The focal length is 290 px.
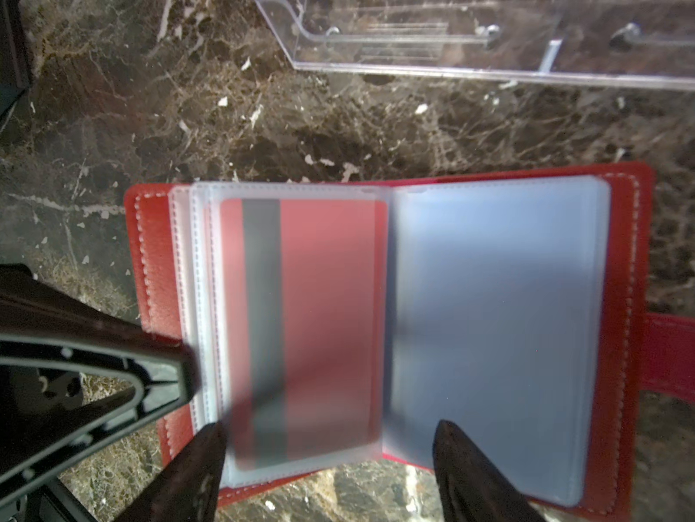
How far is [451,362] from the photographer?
0.103 metres

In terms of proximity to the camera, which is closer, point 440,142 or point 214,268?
point 214,268

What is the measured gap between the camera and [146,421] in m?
0.082

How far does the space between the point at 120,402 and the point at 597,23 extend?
183 mm

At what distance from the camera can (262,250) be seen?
3.30 inches

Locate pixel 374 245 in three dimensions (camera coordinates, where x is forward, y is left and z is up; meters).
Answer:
(0.097, -0.008, 0.005)

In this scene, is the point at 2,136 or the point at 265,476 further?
the point at 2,136

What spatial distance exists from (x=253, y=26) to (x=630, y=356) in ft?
0.630

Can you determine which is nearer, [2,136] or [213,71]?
[213,71]

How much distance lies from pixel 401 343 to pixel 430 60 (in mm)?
100

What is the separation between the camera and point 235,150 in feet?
0.483

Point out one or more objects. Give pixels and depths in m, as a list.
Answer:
- pale blue card [496, 338]: 0.099 m

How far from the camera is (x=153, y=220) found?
3.19 inches

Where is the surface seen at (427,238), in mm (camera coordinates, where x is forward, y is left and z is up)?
(105, -28, 7)

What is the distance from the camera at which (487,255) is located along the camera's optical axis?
99 millimetres

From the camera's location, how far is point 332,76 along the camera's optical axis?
5.09 inches

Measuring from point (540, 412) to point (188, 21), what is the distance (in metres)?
0.231

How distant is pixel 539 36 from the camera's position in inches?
4.11
